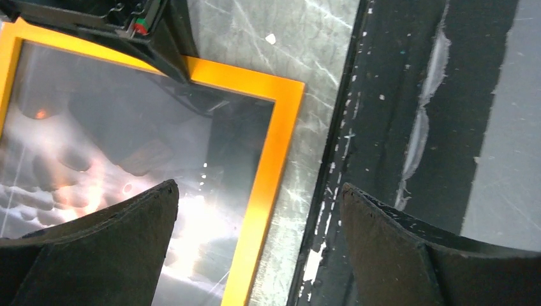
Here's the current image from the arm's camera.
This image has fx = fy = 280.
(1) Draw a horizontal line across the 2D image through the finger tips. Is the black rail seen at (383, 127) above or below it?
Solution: Above.
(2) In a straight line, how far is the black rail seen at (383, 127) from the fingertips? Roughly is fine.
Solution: 6 inches.
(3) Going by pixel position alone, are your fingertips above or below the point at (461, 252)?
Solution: Above.
